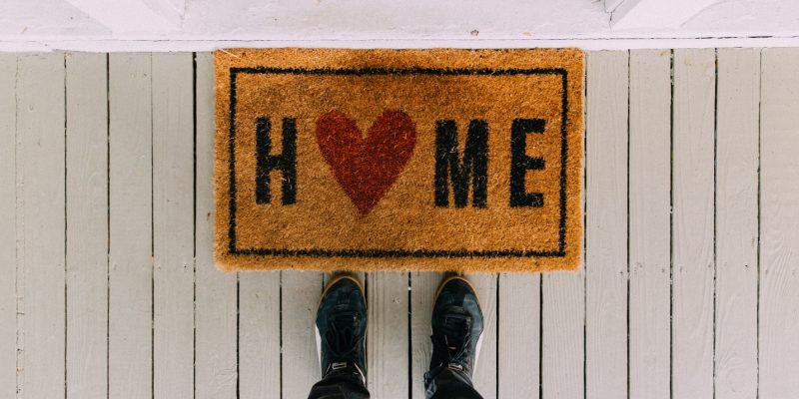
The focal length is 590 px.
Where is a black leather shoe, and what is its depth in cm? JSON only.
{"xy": [343, 329], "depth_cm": 117.3}
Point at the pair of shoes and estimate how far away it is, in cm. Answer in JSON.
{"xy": [353, 327], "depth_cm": 118.0}
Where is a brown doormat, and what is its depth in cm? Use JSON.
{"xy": [399, 160], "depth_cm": 118.6}
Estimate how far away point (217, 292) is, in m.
1.205
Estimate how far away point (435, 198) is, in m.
1.187
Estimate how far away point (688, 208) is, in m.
1.198
